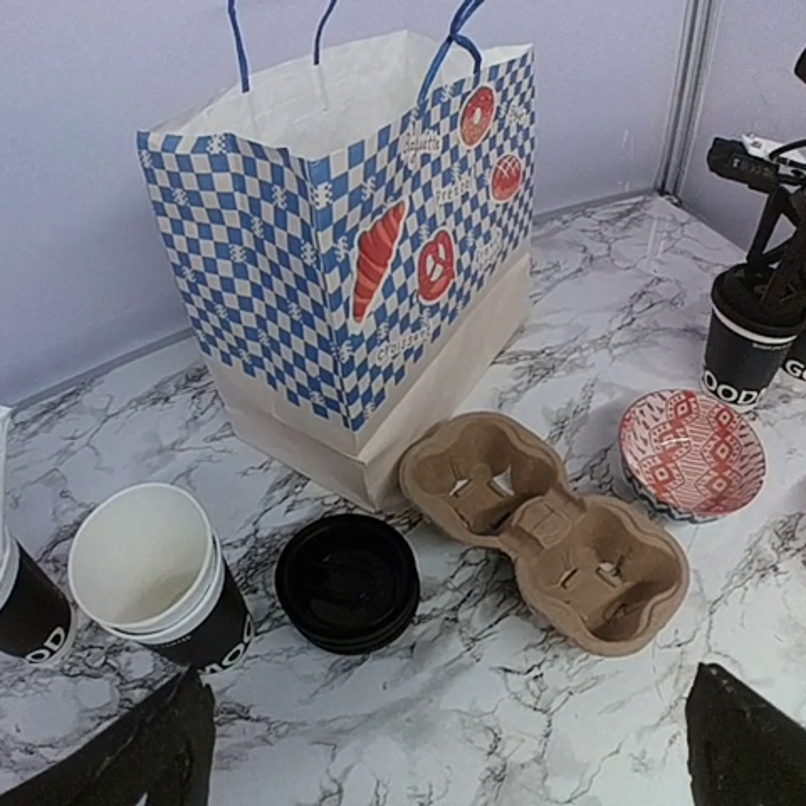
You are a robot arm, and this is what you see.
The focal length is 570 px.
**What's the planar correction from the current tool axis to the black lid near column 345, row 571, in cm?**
6.7 cm left, 15.8 cm down

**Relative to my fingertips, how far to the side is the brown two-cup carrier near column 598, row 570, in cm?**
10.9 cm right

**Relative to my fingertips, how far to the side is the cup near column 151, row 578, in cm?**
17.3 cm left

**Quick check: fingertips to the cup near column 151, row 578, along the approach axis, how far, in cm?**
16.4 cm

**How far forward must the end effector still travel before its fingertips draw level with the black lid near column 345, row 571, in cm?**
22.3 cm

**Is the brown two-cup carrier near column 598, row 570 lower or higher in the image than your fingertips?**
higher

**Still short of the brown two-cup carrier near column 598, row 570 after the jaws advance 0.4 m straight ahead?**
nope

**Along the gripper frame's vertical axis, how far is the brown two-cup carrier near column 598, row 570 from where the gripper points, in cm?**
17.4 cm down

